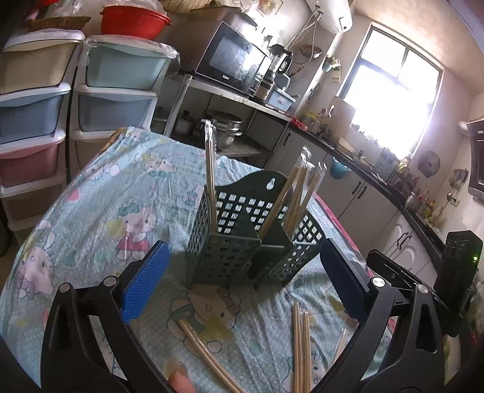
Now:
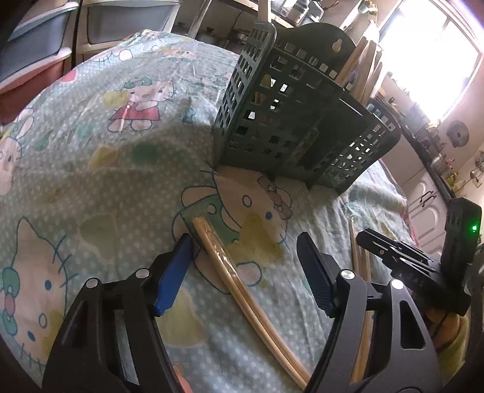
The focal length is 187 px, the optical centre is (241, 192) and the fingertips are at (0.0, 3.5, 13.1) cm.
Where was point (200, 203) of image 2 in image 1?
[181, 310]
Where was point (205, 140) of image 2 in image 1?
[181, 264]
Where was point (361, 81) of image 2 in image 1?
[291, 207]
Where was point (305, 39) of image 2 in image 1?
[244, 188]
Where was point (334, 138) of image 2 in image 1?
[265, 261]
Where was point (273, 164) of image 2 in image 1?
[226, 280]
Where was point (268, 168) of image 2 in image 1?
[223, 282]
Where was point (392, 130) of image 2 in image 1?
[317, 241]
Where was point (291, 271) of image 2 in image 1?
[241, 343]
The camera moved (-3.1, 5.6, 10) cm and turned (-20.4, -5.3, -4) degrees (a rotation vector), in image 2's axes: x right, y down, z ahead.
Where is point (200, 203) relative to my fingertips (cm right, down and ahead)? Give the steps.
In image 1: (181, 310)
Lens distortion: too large to triangulate
Estimated depth ≈ 12.7 cm
Right of the camera = (x - centre x) × depth / focal length = (200 - 241) × 12.7 / 187 = -2.8 cm
Down from the camera = (y - centre y) × depth / focal length = (203 - 192) × 12.7 / 187 = 0.7 cm
Offset = (right, down, depth) - fingertips = (-2.8, 0.7, 12.7) - (0.0, 3.5, 13.1) = (-2.8, -2.8, -0.4) cm
Between the fingers? no
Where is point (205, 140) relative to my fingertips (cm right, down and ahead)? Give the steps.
In image 1: (181, 264)
Lens distortion: too large to triangulate
Estimated depth ≈ 16.4 cm
Right of the camera ≈ -3.3 cm
Down from the camera ≈ -4.8 cm
Offset = (right, down, depth) - fingertips = (-3.3, -4.8, 16.4) - (0.0, 3.5, 13.1) = (-3.3, -8.3, 3.3) cm
Between the fingers? no
